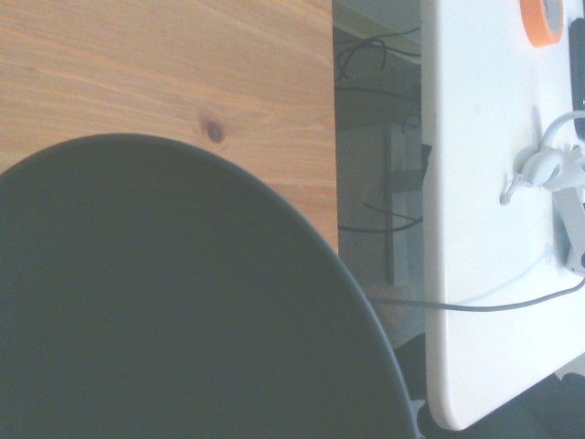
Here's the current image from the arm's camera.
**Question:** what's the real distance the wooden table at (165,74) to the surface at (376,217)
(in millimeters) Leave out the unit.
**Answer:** 1675

